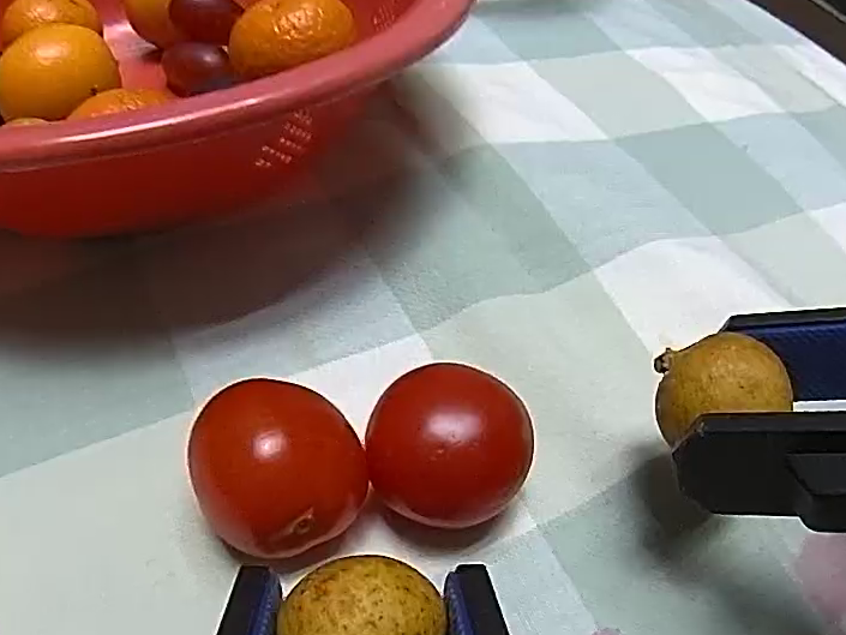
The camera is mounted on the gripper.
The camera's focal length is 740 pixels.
Direction in the image for moving the speckled yellow-brown fruit at x=359, y=627 to the red tomato at x=279, y=474? Choose up or down.
1) down 2) up
2
Determine whether the red tomato at x=279, y=474 must move left or right to become horizontally centred in the image.
1) right 2) left
1
Is the measured width of the red tomato at x=279, y=474 above 60 mm?
1) Yes 2) No
2
